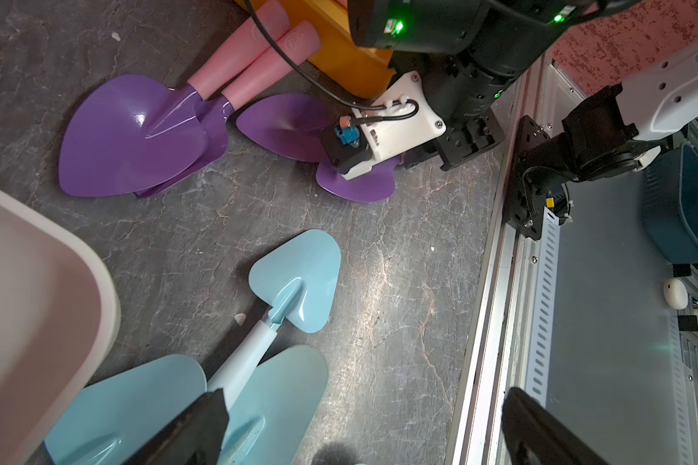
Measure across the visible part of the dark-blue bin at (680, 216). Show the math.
Real size ≈ 22.9 cm
Edge pixels: (679, 148), (682, 263)
Size in the image = sqrt((682 - 679)^2 + (263 - 148)^2) = 115 px
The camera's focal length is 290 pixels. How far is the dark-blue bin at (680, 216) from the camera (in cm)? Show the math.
Depth = focal length * real size / size in the image = 290 * 22.9 / 115 = 57.7 cm
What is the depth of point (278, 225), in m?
0.262
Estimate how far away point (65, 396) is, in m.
0.134
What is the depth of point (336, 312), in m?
0.268
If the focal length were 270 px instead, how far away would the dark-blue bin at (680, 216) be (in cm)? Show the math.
Depth = focal length * real size / size in the image = 270 * 22.9 / 115 = 53.8 cm
